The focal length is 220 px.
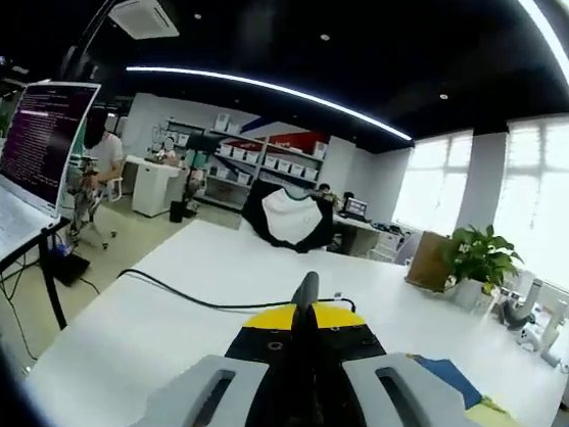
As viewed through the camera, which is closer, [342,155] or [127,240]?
[127,240]

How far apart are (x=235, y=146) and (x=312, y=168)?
1.932m

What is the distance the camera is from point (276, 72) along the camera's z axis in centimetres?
286.5

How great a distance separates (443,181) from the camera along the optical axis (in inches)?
106.30

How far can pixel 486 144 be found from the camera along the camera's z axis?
1.806m

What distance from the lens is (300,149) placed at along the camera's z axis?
503.5 centimetres

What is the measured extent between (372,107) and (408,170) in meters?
1.556

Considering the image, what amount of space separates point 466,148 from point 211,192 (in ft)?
17.213

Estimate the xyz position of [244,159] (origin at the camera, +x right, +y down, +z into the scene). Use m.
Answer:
(-0.957, -1.258, 4.926)

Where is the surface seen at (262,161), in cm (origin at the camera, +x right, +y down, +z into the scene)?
(-53.6, -119.6, 490.2)

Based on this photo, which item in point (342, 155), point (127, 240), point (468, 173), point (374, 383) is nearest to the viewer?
point (374, 383)

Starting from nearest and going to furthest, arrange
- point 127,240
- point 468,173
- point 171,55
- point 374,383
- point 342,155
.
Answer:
point 374,383
point 127,240
point 468,173
point 171,55
point 342,155

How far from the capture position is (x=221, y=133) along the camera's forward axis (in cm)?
482.1

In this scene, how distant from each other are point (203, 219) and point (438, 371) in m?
3.806

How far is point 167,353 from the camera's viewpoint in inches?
9.05

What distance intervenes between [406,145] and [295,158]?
258.8 cm

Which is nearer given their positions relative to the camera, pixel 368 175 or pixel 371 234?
pixel 371 234

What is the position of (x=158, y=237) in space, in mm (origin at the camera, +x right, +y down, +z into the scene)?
(-1560, 298, 2320)

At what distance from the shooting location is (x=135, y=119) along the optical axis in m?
4.447

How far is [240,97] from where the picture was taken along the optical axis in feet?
15.204

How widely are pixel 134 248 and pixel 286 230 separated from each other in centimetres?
178.8

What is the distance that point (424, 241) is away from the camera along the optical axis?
0.811 meters

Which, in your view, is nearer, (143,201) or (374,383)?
(374,383)
